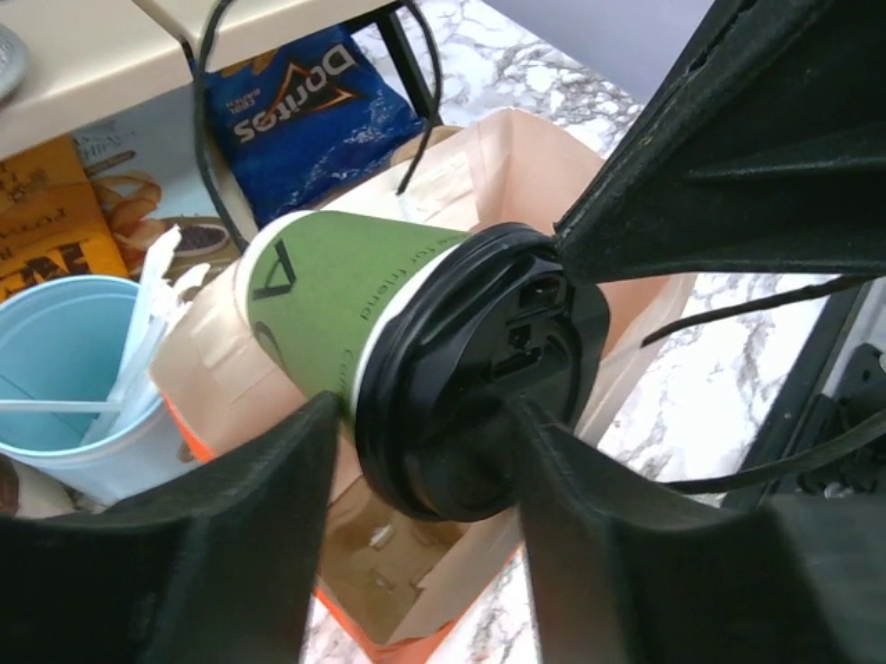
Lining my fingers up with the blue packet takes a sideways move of 4.8 in left.
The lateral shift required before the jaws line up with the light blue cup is 8.8 in left.
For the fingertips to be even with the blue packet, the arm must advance 15.5 in.
